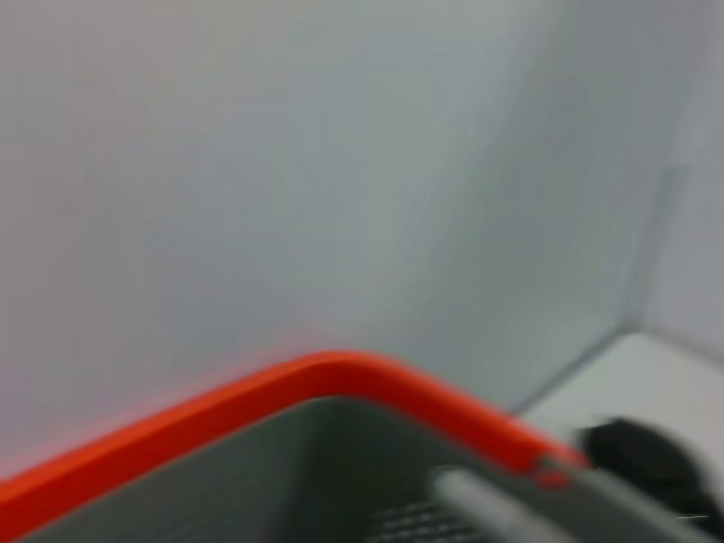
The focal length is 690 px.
Query: Which object lies further away from the lens, the point at [378, 22] or the point at [422, 333]?
a: the point at [378, 22]
b: the point at [422, 333]
Result: b
Query: In this picture, how far from the camera is the point at [362, 250]?
a: 4 cm
b: 9 cm
c: 18 cm
d: 39 cm
Result: d
Query: Find the distance between the point at [720, 420] and the camera.
a: 69 cm
b: 283 cm
c: 140 cm
Result: a
Query: Pick the nearer of the point at [206, 525] and the point at [587, 402].
a: the point at [587, 402]
b: the point at [206, 525]
Result: b
